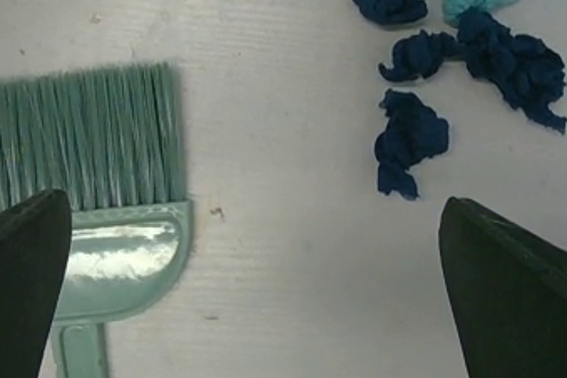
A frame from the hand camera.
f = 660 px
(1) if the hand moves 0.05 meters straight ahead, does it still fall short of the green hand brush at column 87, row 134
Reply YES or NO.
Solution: YES
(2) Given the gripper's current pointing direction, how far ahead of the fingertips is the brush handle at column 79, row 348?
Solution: About 1.5 inches
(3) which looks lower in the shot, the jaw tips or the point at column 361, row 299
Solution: The point at column 361, row 299
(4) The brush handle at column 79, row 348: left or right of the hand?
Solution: Left
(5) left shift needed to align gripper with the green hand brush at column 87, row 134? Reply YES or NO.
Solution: YES
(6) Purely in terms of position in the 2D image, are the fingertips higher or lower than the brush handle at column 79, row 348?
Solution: Higher
